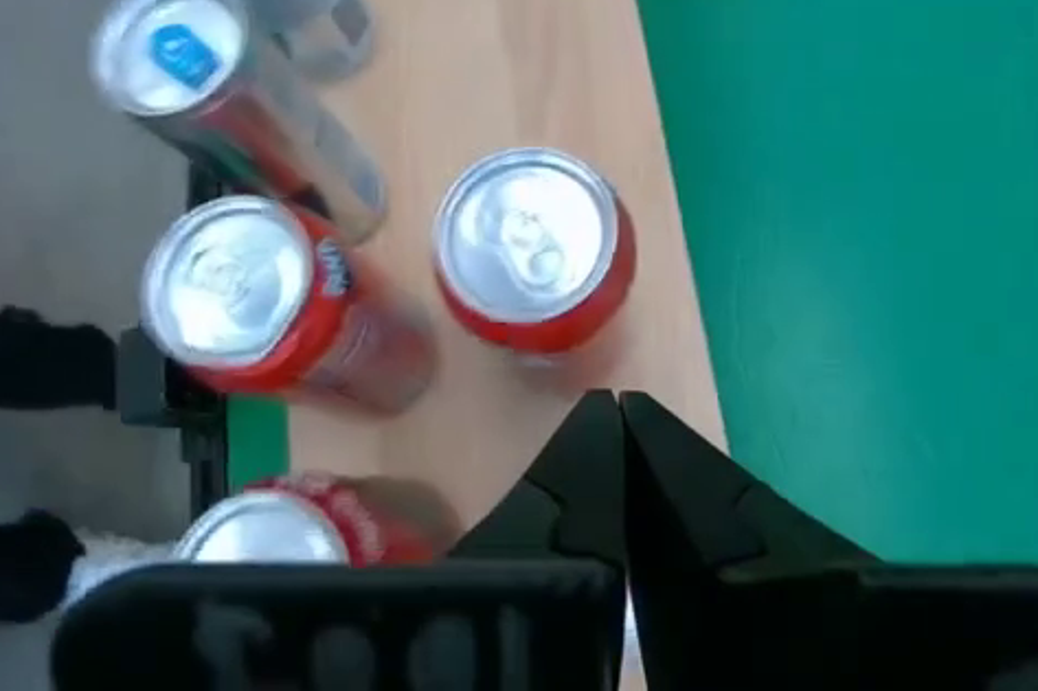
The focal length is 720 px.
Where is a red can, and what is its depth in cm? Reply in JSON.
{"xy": [281, 319], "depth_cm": 20.9}
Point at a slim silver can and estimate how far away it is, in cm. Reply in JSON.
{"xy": [187, 69], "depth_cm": 22.5}
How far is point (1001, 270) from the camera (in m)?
0.35
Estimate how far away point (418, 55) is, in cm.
37.2
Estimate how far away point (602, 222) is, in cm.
20.5
